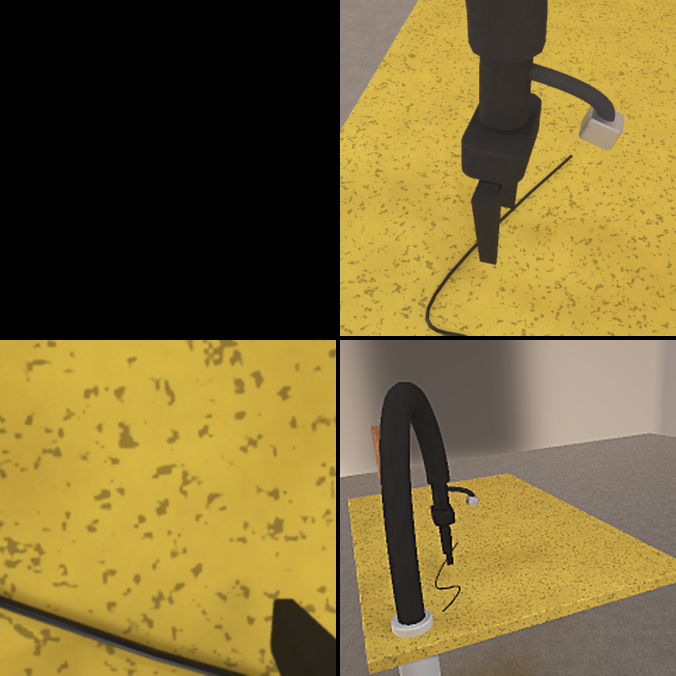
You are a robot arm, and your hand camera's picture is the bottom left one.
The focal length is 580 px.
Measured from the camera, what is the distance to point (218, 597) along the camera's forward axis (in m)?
0.197

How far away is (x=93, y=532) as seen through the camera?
0.614ft

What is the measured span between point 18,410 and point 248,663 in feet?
0.381

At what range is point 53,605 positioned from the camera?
0.194 metres

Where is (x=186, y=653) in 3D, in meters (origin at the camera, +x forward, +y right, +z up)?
(0.203, 0.006, -0.050)

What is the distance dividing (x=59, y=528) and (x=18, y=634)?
0.136 feet

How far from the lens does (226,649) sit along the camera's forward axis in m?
0.204

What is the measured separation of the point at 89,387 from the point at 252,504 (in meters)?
0.063

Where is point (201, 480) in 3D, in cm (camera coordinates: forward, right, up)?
(18.4, 1.0, 0.9)

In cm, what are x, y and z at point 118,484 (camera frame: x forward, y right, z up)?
(18.3, -1.6, 0.7)

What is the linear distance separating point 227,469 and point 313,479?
2.8 centimetres

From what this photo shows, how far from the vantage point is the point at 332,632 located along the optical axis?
20.5 cm

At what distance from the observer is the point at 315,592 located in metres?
0.199

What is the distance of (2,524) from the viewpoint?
0.184 metres

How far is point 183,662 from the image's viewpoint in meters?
0.200

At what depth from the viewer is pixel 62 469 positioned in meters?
0.180
